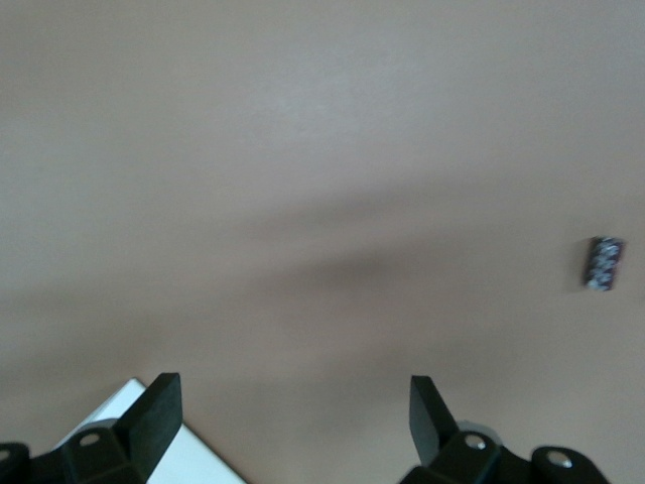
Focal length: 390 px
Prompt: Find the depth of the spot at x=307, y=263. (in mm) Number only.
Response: 497

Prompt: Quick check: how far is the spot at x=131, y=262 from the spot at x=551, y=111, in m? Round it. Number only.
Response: 0.54

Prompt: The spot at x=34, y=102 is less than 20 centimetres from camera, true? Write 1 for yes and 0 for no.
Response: 0

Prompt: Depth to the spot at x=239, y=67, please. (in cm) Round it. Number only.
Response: 44

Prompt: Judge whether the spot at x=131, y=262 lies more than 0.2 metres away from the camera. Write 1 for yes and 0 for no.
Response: 1

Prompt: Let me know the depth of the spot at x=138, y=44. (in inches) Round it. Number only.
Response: 17

